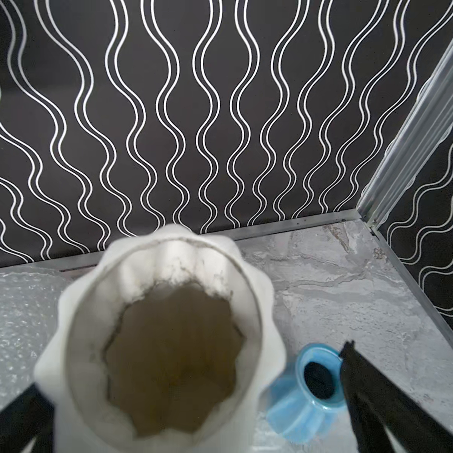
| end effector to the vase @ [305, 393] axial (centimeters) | 3.7 |
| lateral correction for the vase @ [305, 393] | right |
